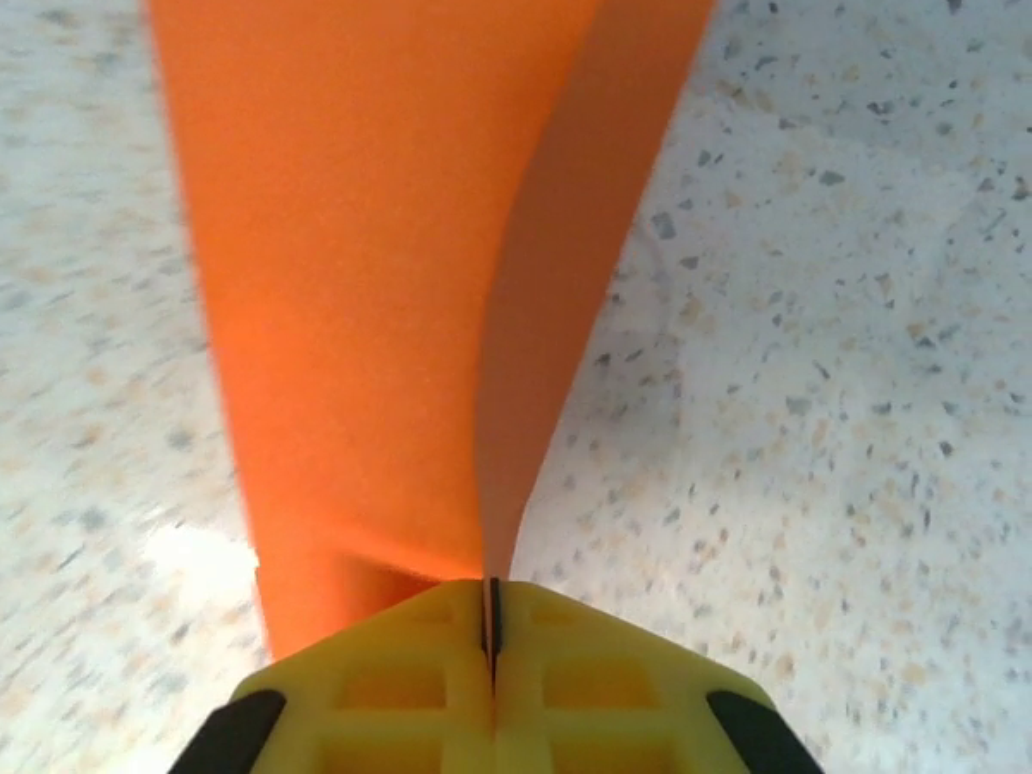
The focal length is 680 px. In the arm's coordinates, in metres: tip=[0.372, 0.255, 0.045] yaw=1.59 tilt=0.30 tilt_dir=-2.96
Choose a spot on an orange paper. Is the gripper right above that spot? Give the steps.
Orange paper: at (418, 129)
Spot straight below the gripper: (501, 532)
Offset right in the picture ≈ -0.013 m
Offset up in the picture ≈ 0.070 m
Picture right, in the arm's axes = (cos(yaw), sin(yaw)) = (cos(1.59), sin(1.59)) = (-0.019, 1.000)
Picture up, in the arm's axes = (-sin(yaw), cos(yaw)) = (-1.000, -0.019)
Move = offset right × picture right + offset up × picture up = -0.013 × (-0.019, 1.000) + 0.070 × (-1.000, -0.019) = (-0.070, -0.014) m
Goal = tip + move = (0.372, 0.255) + (-0.070, -0.014) = (0.302, 0.241) m
Distance to move = √((-0.070)² + (-0.014)²) = 0.071 m
Lined up (within 0.02 m)? 0.071 ≥ 0.02, so no
